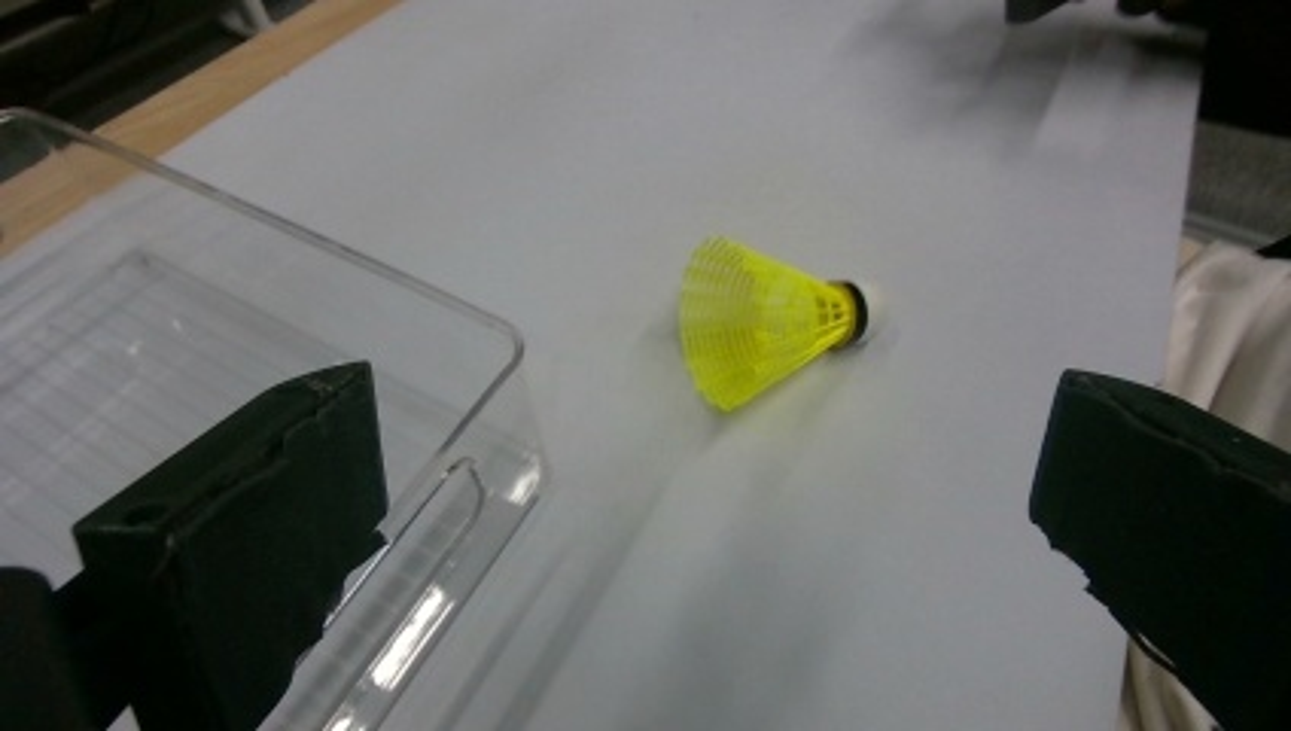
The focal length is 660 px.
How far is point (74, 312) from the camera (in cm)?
29.9
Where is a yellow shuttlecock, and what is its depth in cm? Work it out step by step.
Location: (790, 306)
Opposite edges: (729, 242), (797, 368)
Size in the image = √((797 - 729)² + (368 - 242)²) = 143 px
Real size ≈ 5.5 cm
Depth = focal length × real size / size in the image = 660 × 5.5 / 143 = 25.4 cm
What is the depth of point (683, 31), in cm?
43.9
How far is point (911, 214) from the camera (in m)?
0.331
